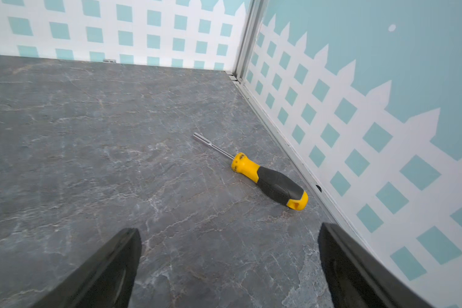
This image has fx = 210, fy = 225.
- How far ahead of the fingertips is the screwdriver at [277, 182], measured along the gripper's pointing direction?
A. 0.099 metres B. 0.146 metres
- B
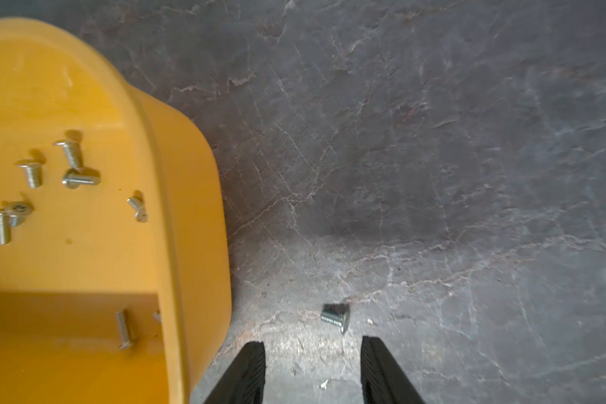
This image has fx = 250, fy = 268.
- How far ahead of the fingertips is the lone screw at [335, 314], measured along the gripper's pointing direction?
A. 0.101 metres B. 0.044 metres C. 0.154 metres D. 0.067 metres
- B
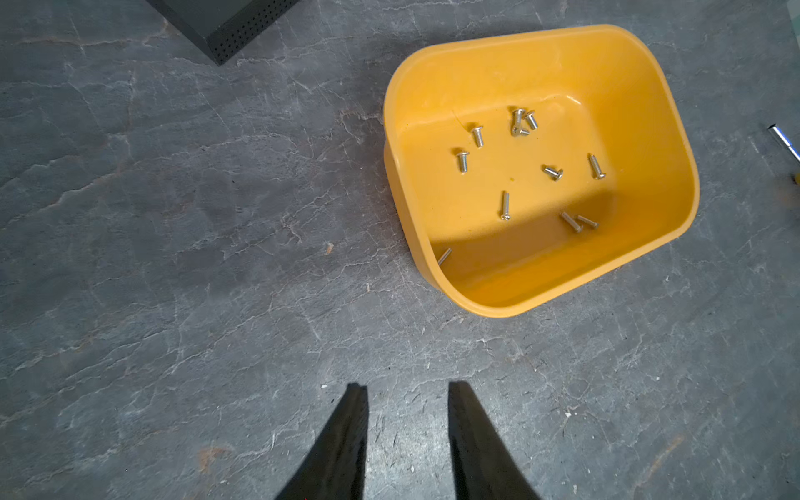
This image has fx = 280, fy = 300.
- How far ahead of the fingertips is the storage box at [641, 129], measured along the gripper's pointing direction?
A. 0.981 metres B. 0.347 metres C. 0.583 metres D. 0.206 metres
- D
